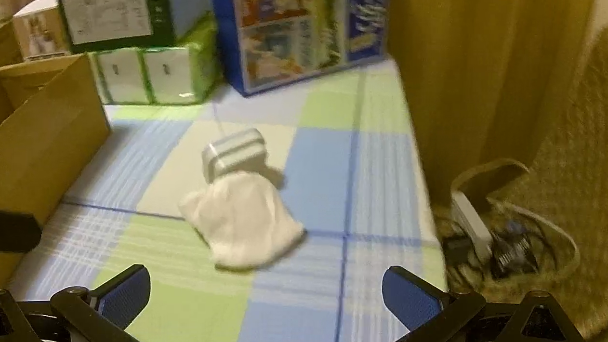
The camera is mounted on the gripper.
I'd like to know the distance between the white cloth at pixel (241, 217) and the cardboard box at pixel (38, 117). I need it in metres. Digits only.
0.253
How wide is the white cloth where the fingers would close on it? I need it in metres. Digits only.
0.076
